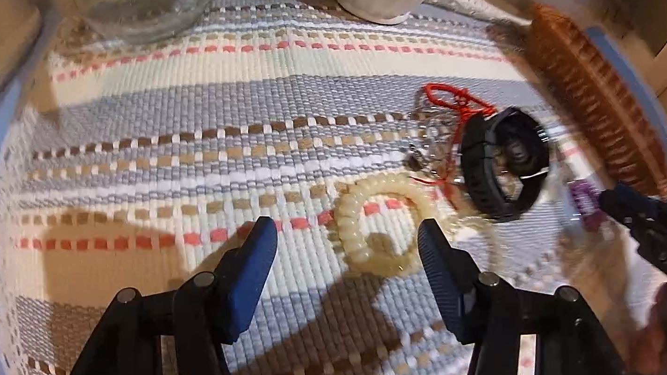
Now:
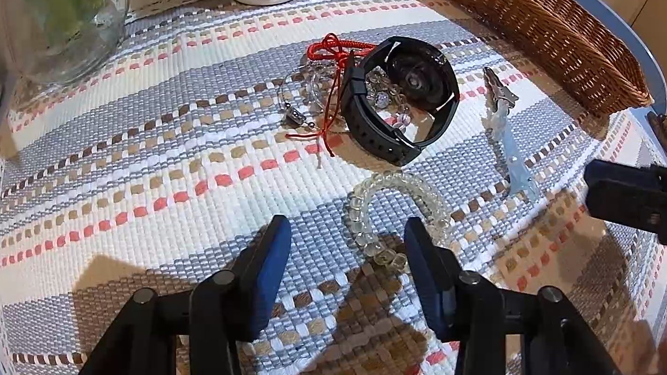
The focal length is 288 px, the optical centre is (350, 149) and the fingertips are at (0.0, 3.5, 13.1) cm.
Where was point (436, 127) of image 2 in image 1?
[525, 194]
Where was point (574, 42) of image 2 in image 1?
[625, 131]
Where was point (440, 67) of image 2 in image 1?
[540, 143]
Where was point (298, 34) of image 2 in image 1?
[408, 66]
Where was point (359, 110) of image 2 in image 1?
[485, 172]
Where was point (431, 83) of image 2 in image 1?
[529, 154]
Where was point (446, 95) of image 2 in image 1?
[537, 167]
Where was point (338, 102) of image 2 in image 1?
[457, 154]
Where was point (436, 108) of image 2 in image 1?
[525, 175]
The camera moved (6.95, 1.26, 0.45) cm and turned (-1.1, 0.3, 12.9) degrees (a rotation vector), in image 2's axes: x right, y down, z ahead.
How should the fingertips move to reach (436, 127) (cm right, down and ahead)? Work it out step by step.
Match in image 1: (525, 194)
Lens distortion: too large to triangulate
Depth by eye ≈ 15.6 cm
Right of the camera = (x − centre x) × depth / focal length = (436 − 350) × 15.6 / 288 = 4.7 cm
Down from the camera = (y − centre y) × depth / focal length = (127 − 149) × 15.6 / 288 = -1.2 cm
Offset = (right, down, depth) − fingertips = (4.7, -1.2, 15.6) − (0.0, 3.5, 13.1) = (4.7, -4.7, 2.5) cm
If I closed now, would that point be between the fingertips? no
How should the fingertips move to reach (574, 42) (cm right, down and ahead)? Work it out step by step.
Match in image 1: (625, 131)
Lens distortion: too large to triangulate
Depth by eye ≈ 19.0 cm
Right of the camera ≈ 20.5 cm
Down from the camera ≈ -9.8 cm
Offset = (right, down, depth) − fingertips = (20.5, -9.8, 19.0) − (0.0, 3.5, 13.1) = (20.5, -13.3, 5.9) cm
If I closed now, would that point be between the fingertips? no
